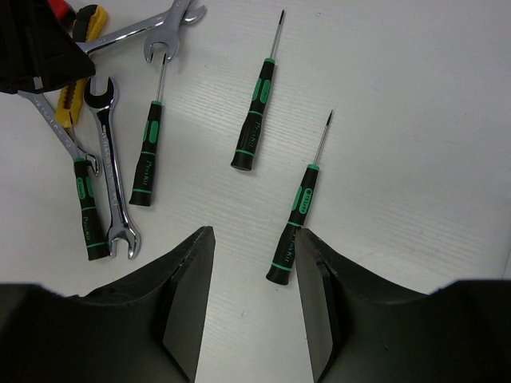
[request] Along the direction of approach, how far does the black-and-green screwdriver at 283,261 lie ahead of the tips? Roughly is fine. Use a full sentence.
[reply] Along the tool axis, the black-and-green screwdriver at 283,261 sits beyond the tool tip by 4 cm.
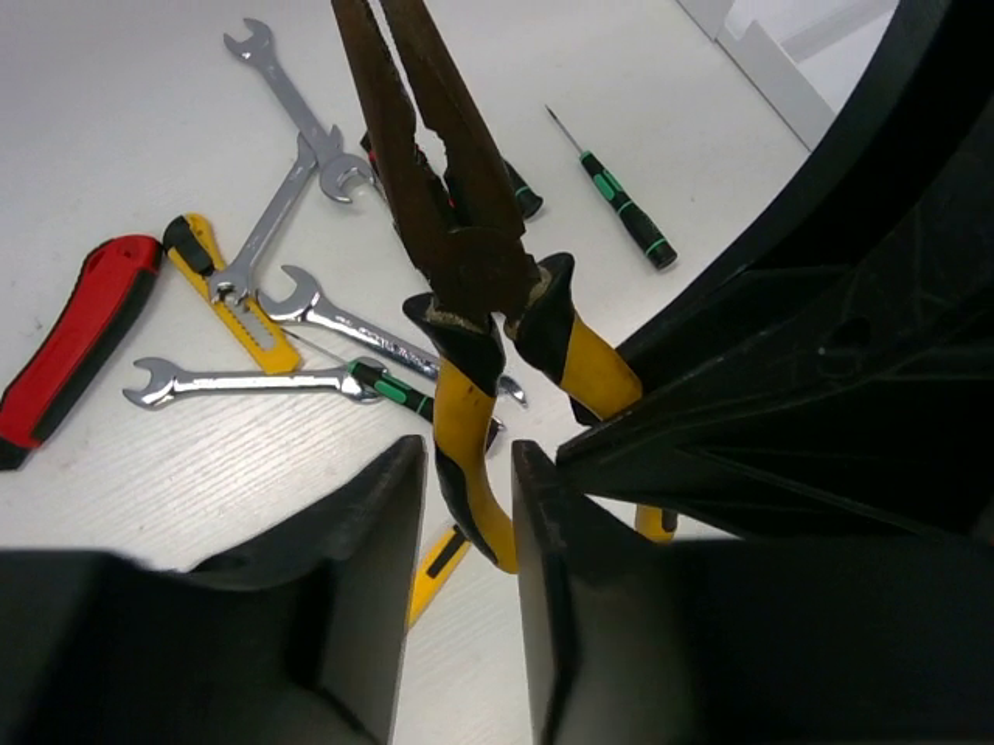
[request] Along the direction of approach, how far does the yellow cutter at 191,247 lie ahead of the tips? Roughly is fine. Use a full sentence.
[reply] Along the tool axis, the yellow cutter at 191,247 sits beyond the tool tip by 22 cm.
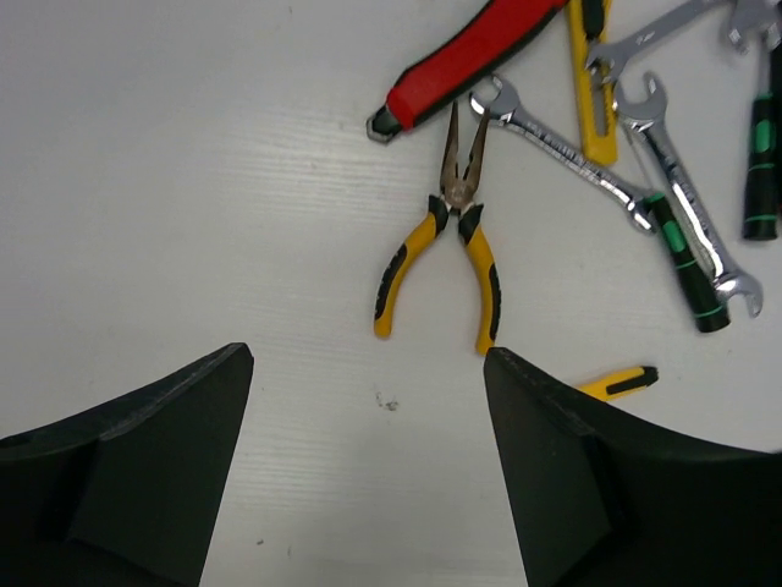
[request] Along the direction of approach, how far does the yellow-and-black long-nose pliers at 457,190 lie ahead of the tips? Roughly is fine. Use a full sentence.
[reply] Along the tool axis, the yellow-and-black long-nose pliers at 457,190 sits beyond the tool tip by 17 cm.
